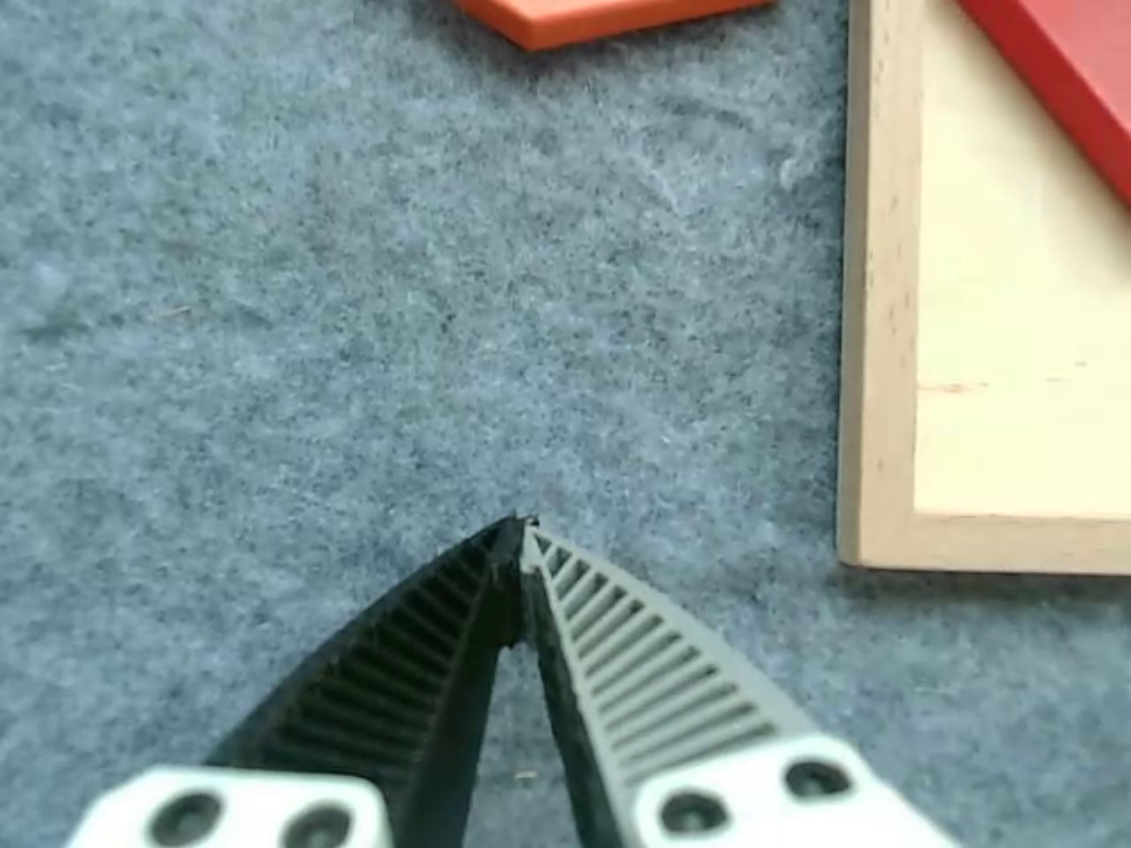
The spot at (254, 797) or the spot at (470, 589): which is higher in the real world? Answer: spot at (254, 797)
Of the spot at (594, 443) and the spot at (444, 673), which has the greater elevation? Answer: spot at (444, 673)
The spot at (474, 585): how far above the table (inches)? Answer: 0.7
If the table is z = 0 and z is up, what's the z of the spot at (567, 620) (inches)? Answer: 1.1
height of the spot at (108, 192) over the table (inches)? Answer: 0.0
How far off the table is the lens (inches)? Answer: 5.2
